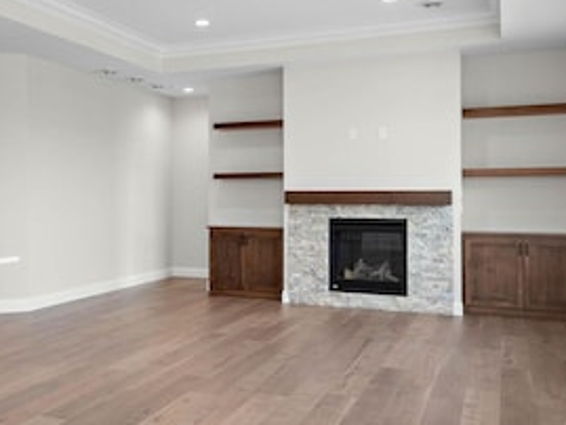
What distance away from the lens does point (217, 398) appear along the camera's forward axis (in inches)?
165

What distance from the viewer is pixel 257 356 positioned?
5.28 m

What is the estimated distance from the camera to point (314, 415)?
3.97m

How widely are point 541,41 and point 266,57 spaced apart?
2.63 meters

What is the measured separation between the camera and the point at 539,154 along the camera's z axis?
756cm

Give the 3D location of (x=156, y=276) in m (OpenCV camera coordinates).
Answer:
(-1.76, 0.88, 9.60)

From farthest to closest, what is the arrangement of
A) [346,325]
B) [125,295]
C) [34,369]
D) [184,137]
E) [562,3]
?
[184,137]
[125,295]
[346,325]
[562,3]
[34,369]

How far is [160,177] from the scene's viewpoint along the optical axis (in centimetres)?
981

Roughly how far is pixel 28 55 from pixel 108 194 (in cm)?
217

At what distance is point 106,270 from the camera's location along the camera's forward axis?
8.36 metres

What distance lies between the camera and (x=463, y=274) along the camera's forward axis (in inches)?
298

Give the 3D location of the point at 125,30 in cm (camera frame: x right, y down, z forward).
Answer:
(-160, -185, 693)

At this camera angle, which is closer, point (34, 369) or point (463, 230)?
point (34, 369)

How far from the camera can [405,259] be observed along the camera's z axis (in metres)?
7.54

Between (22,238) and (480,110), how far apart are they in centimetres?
478

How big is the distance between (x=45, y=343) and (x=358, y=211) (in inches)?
142

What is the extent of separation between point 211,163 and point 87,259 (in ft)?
6.36

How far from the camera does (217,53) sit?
7839 millimetres

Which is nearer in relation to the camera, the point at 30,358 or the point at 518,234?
the point at 30,358

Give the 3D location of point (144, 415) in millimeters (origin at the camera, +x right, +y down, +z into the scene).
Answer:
(-766, 1106, 3816)

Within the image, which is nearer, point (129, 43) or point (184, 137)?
point (129, 43)

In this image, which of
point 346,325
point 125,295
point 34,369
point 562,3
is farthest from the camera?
point 125,295

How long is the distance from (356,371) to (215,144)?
4.41 meters
